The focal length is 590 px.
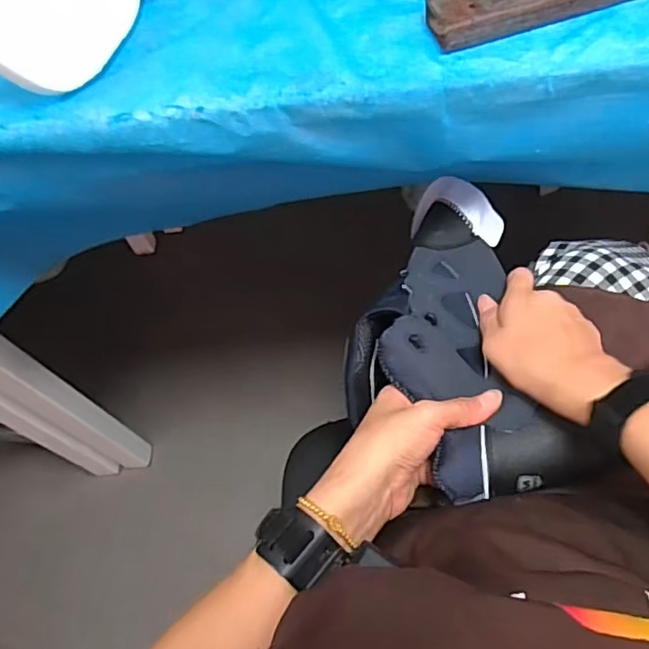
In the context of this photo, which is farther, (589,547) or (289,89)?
(289,89)

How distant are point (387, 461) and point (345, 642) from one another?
17.1 cm

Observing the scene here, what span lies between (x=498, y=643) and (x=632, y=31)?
0.39 metres

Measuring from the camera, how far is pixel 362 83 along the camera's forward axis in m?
0.39

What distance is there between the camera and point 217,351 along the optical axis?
1447mm

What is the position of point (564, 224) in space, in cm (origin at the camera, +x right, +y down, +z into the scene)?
(42.5, -17.6, 98.9)

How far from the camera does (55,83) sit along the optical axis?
0.41 meters

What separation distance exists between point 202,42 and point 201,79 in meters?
0.04

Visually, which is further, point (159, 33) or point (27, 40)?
point (159, 33)

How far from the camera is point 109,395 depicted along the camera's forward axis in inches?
51.99

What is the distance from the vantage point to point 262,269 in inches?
57.72

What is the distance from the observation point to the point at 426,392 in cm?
42.5

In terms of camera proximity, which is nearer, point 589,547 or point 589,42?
point 589,547

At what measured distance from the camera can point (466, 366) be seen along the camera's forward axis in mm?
438

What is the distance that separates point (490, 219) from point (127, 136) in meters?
0.29

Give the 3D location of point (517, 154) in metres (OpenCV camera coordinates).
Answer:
(0.152, -0.132, 0.441)

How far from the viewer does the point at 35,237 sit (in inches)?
23.18

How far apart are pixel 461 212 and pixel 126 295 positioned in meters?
0.98

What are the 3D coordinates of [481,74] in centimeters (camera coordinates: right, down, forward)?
(10.5, -16.6, 37.8)

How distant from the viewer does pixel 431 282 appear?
50.3cm

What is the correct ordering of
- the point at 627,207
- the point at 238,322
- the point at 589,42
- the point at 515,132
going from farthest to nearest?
the point at 238,322
the point at 627,207
the point at 515,132
the point at 589,42

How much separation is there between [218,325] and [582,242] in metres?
1.03

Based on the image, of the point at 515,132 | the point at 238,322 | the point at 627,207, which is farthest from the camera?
the point at 238,322
